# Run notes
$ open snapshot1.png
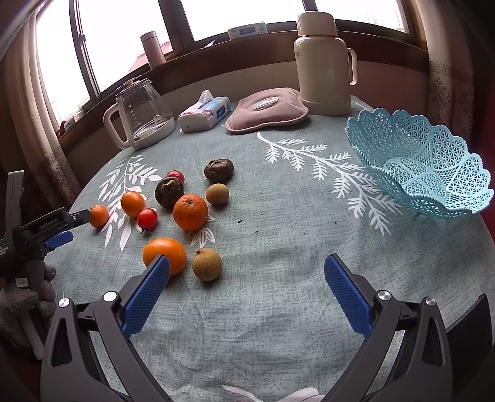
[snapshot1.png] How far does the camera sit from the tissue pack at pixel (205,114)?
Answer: 40 cm.
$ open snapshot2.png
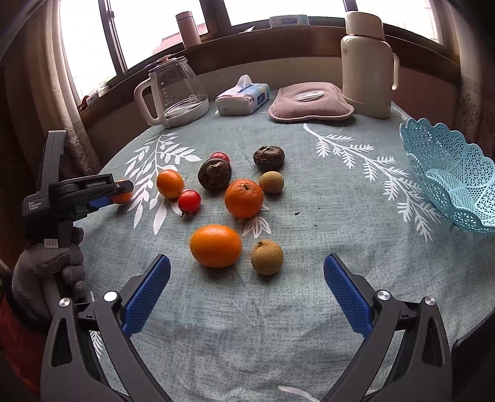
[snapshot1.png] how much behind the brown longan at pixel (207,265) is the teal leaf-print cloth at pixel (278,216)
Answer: 4 cm.
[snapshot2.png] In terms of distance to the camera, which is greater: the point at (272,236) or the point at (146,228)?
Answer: The point at (146,228).
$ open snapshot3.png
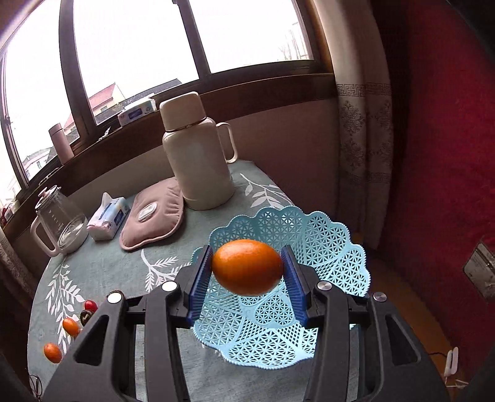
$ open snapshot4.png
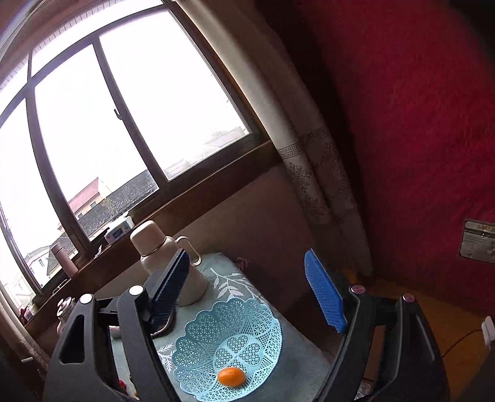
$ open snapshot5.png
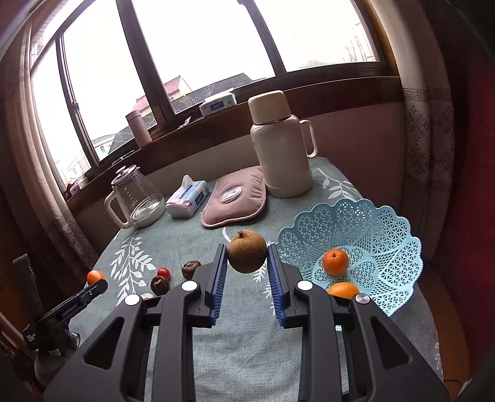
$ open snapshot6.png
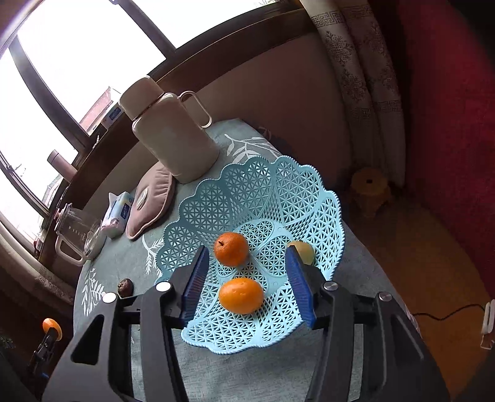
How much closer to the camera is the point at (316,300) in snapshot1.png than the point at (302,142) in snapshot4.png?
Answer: 62 cm.
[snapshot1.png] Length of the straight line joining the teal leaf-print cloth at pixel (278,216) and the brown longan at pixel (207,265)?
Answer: 9 cm.
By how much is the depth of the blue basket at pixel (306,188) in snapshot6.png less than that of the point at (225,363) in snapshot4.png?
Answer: 6 cm.
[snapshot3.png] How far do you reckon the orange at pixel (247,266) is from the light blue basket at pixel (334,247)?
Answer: 17 cm.
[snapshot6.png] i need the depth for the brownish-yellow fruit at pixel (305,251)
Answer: 16 cm.
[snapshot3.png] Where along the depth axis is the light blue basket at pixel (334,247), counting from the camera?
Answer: 23 cm.
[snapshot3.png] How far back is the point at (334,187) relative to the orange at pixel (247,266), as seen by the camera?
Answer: 82 cm.
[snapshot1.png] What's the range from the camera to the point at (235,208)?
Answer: 21 cm.
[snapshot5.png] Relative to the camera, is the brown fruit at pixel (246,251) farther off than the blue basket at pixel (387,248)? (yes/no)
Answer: No.
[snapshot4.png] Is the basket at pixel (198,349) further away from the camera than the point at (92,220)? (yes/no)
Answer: No.
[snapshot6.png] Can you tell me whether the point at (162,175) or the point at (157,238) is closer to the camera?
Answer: The point at (157,238).
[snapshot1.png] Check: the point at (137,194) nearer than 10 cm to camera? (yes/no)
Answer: No.
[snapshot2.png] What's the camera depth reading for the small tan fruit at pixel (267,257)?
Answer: 14 cm.
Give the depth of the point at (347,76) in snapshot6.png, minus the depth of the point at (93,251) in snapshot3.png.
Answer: 15 cm.
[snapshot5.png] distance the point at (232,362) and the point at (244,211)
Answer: 30 cm.
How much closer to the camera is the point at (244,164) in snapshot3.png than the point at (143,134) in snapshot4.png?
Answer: 19 cm.
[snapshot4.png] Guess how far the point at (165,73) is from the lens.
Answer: 74 cm.
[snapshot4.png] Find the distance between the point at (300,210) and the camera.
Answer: 95 cm.
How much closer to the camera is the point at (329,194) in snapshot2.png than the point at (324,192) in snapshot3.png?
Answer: 72 cm.
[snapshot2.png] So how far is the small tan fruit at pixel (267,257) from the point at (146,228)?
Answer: 16 cm.
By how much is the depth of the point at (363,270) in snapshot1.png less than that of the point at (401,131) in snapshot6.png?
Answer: 43 cm.
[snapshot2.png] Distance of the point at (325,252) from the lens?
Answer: 15 cm.
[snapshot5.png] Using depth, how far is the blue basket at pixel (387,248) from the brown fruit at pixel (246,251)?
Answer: 24 cm.
